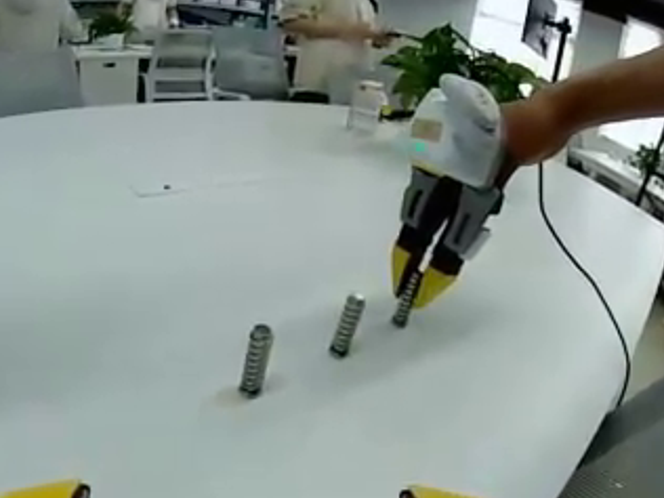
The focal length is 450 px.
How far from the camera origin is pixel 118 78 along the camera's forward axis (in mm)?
2591

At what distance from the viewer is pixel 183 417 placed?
0.268m

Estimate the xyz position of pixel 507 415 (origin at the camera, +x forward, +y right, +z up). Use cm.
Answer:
(34.5, 15.7, -13.8)

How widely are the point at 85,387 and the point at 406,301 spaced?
286 mm

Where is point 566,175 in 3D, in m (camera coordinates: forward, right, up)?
(1.600, 0.953, 0.308)

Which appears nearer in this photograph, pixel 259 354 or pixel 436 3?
pixel 259 354

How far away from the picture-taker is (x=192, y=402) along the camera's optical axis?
0.282 meters

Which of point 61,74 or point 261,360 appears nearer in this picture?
point 261,360

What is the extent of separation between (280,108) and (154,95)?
6.558ft

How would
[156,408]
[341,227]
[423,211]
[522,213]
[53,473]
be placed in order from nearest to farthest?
[53,473] < [156,408] < [423,211] < [341,227] < [522,213]

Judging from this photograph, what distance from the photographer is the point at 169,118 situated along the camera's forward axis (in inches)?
38.17

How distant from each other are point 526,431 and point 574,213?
0.919 meters

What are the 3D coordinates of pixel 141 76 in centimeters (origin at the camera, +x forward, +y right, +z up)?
(277.7, -129.2, 125.8)

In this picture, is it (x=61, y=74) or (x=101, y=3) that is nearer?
(x=61, y=74)

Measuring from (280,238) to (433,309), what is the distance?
0.198 meters

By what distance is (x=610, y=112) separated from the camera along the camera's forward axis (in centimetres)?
31.4

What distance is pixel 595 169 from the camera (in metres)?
3.061

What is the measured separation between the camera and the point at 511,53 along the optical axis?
18.060ft

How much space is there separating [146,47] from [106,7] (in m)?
2.486

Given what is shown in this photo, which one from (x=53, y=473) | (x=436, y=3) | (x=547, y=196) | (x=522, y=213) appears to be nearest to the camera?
(x=53, y=473)

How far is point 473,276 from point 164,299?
0.386m

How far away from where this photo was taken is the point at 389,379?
0.354m

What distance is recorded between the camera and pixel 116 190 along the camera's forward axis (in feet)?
1.839
